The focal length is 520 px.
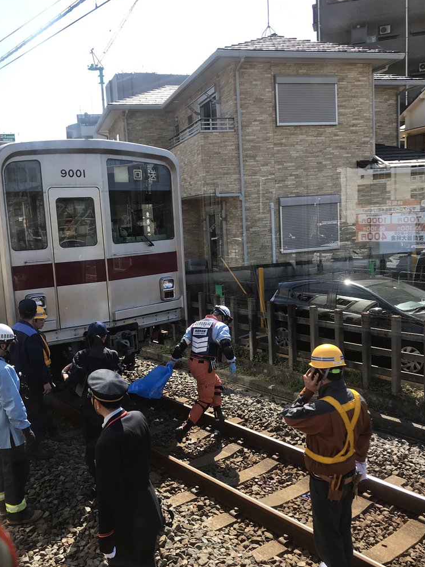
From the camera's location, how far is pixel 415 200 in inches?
459

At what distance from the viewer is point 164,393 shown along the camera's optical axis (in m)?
7.26

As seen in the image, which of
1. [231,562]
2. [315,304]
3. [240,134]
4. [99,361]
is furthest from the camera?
[240,134]

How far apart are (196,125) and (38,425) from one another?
8.42 m

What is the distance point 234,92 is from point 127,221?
21.5ft

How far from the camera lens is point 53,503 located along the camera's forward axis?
4.44 metres

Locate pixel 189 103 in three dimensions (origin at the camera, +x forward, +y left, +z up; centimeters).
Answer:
(1273, 54, 431)

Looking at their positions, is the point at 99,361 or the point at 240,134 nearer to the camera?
the point at 99,361

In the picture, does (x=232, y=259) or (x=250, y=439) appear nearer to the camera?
(x=250, y=439)

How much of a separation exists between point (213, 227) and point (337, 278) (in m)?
4.16

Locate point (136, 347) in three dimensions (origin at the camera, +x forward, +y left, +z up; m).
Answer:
(6.70, 0.98, -0.82)

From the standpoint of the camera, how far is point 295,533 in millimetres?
3833

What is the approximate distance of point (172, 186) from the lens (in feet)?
23.5

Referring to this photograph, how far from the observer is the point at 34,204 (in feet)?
18.9

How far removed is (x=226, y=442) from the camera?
571cm

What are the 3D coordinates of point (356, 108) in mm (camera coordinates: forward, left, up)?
(12756, -3429, 4170)

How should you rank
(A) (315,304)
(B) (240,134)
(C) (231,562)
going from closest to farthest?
(C) (231,562) < (A) (315,304) < (B) (240,134)

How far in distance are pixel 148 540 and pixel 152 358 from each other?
654cm

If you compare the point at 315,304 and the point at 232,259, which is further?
the point at 232,259

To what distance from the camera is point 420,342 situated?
6.11 meters

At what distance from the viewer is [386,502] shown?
429 cm

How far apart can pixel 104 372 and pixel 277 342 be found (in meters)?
5.34

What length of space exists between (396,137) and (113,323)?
1148 cm
